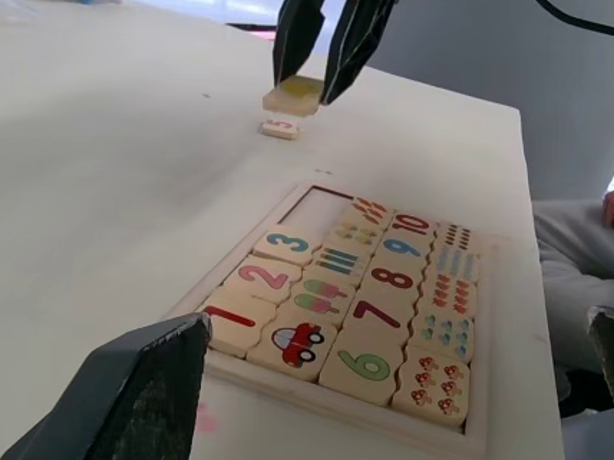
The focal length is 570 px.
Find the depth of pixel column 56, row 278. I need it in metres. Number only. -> 0.232
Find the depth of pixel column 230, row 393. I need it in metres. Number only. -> 0.192
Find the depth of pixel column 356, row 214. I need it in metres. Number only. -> 0.342
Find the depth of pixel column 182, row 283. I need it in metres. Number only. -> 0.245
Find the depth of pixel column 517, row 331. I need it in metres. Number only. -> 0.267
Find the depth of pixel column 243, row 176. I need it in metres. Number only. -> 0.364
